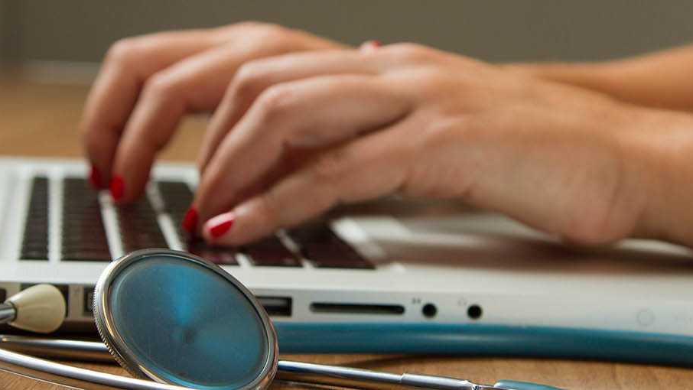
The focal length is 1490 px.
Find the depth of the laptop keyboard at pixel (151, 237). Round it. Approximately 16 inches.
